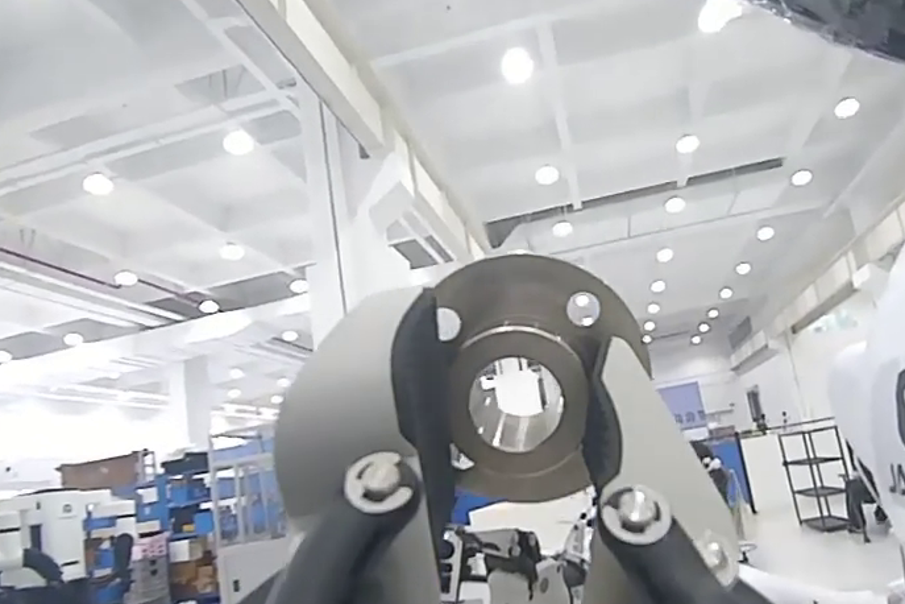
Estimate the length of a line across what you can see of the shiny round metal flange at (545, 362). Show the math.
Actual size: about 5.1 cm
Opposite edges: (534, 255), (560, 497)
Size in pixels = sqrt((560 - 534)^2 + (497 - 255)^2) = 243 px
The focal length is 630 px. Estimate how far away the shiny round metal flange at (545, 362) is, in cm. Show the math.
Depth = focal length * actual size / size in pixels = 630 * 5.1 / 243 = 13.2 cm
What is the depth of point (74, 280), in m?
6.362
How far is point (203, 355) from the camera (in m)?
7.086
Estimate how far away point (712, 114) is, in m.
5.815
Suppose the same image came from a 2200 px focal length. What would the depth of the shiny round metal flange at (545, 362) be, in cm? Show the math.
Depth = focal length * actual size / size in pixels = 2200 * 5.1 / 243 = 46.2 cm
